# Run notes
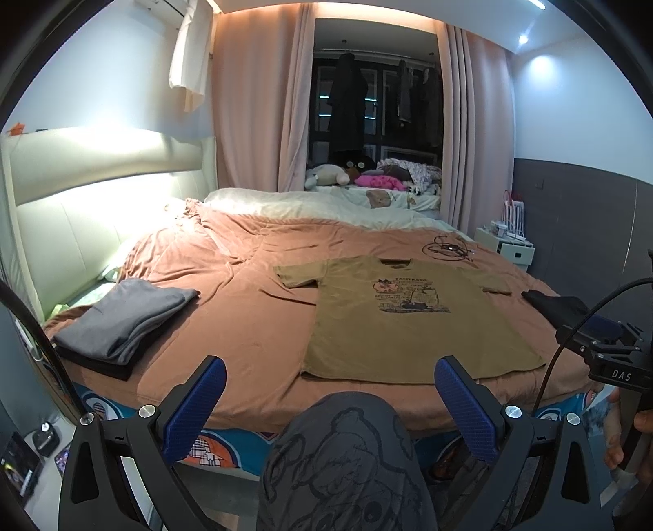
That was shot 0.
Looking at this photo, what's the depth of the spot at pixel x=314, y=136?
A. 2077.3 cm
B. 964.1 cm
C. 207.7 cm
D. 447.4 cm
C
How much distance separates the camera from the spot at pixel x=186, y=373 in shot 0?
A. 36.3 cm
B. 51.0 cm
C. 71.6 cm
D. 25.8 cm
A
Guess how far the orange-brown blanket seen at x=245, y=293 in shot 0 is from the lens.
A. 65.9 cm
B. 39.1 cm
A
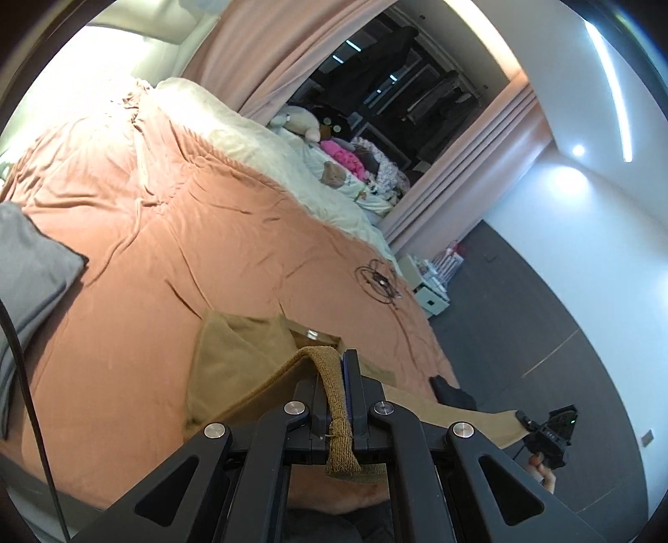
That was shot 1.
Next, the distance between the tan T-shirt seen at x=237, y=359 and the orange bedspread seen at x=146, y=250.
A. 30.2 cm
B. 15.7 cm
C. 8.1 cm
A
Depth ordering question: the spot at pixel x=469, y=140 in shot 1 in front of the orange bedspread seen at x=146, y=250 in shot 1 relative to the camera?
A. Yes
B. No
B
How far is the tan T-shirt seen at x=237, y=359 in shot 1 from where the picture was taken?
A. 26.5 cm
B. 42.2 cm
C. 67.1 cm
B
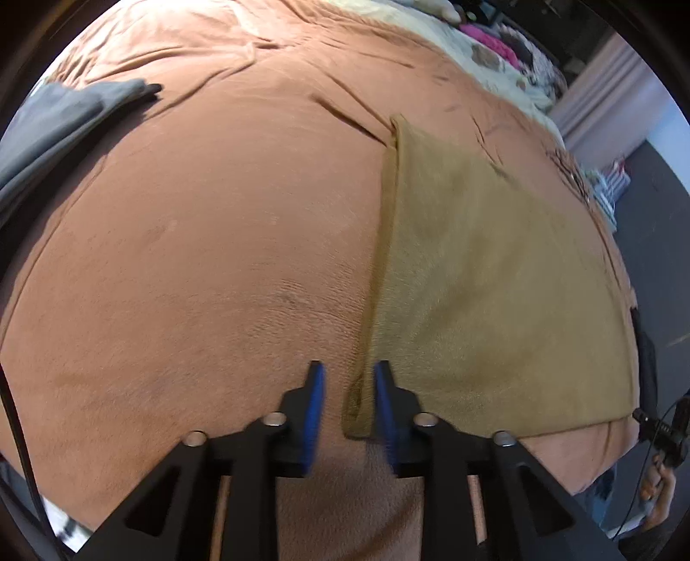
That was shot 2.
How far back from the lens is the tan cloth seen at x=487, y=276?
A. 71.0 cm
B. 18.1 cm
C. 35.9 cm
B
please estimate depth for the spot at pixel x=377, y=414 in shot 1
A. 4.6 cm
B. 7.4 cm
B
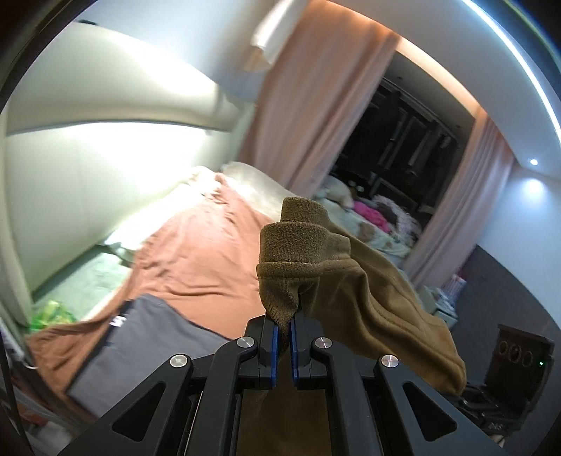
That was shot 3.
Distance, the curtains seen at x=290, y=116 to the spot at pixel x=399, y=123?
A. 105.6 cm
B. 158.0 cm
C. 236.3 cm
B
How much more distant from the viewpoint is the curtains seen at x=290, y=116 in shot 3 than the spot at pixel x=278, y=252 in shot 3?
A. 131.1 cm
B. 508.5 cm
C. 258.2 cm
A
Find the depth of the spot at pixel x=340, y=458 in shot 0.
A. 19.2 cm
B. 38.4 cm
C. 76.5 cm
A
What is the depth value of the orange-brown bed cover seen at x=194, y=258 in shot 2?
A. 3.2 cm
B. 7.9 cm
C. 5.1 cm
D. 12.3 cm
D
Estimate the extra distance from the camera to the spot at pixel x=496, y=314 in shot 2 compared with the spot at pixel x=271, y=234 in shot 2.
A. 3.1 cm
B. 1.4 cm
A
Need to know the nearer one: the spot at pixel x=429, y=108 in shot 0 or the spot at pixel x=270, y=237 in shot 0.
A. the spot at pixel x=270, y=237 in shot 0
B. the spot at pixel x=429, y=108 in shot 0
A
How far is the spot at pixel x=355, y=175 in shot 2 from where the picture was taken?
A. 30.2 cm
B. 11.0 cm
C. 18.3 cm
C
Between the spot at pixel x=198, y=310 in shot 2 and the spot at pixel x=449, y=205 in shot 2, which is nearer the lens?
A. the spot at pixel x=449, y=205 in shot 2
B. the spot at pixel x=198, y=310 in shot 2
B
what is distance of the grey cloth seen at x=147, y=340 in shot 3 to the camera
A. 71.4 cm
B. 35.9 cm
B
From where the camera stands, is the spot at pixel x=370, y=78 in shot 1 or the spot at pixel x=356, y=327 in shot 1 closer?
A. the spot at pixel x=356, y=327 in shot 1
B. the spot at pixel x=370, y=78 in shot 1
A
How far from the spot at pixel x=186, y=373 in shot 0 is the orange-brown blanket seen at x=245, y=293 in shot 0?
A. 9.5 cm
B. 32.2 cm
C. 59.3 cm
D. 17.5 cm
B
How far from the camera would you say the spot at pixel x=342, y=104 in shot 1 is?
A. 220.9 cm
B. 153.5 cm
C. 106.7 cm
B
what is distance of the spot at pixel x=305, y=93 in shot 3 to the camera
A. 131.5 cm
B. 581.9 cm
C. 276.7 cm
A
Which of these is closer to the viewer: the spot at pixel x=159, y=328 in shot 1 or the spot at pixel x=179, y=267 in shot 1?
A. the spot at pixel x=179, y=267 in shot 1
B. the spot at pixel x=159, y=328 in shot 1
B
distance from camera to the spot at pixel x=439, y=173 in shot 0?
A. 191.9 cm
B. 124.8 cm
A
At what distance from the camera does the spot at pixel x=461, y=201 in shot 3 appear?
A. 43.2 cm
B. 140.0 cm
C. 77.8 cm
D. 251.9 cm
B
